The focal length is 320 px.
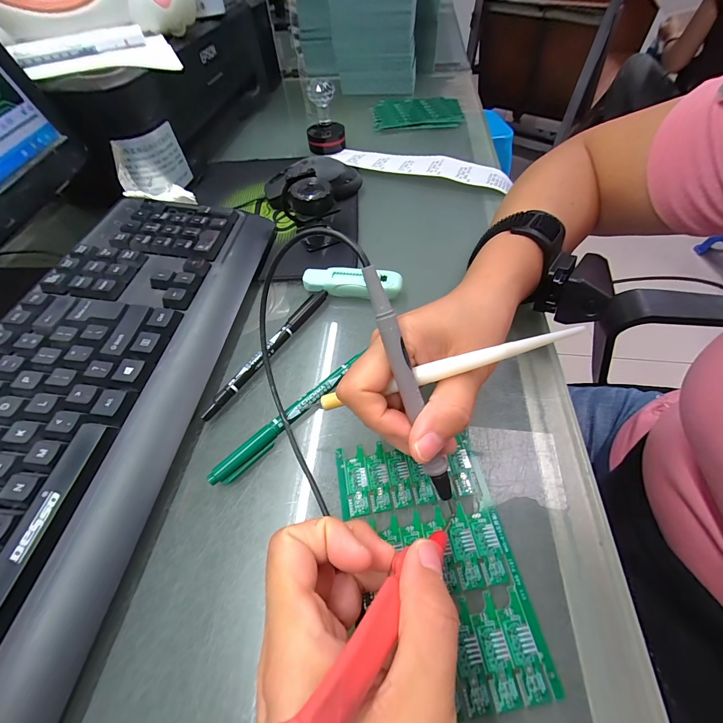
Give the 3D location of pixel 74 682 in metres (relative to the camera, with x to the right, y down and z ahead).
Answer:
(-0.136, 0.152, 0.151)

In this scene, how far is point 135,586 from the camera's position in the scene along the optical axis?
17.3 centimetres

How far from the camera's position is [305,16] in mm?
578

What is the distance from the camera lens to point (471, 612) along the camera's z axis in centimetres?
15.8

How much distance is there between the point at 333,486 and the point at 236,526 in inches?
2.38

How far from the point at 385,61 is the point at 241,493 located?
0.68 m

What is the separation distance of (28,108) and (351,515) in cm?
43.4

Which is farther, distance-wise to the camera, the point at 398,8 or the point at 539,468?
the point at 398,8

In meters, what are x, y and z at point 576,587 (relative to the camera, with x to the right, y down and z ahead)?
(0.112, 0.118, 0.167)

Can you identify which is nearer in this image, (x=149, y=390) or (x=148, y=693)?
(x=148, y=693)

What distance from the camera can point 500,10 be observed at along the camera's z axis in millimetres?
1246

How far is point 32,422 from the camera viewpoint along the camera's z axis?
0.19m

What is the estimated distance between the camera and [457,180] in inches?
15.09

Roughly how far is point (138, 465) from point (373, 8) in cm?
68.4

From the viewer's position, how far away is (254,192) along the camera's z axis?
1.289 ft

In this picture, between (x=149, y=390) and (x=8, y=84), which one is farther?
(x=8, y=84)

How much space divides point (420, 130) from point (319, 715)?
0.60 meters

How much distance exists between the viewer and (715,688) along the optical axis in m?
0.23

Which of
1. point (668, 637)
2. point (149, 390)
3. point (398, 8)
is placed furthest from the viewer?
point (398, 8)

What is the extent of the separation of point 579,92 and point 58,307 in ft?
7.16

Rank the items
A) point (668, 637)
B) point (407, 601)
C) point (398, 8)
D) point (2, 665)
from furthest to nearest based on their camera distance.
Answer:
1. point (398, 8)
2. point (668, 637)
3. point (2, 665)
4. point (407, 601)

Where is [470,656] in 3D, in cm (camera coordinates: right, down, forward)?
(5.1, 13.8, 14.9)

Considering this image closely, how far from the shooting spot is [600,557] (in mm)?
174
